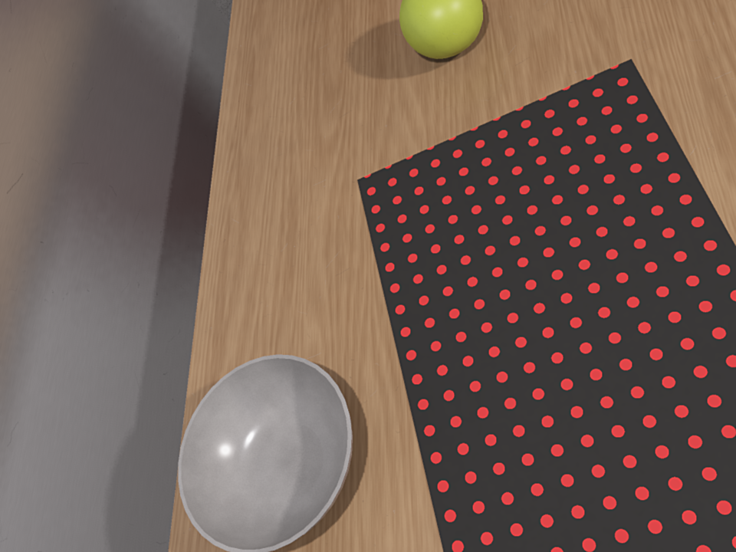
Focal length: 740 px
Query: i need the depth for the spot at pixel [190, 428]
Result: 58.4 centimetres
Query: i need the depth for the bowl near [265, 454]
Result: 59.4 centimetres
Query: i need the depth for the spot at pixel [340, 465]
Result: 55.2 centimetres
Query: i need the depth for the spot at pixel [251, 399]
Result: 60.3 centimetres
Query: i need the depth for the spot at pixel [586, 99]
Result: 62.3 centimetres
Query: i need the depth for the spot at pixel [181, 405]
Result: 86.2 centimetres
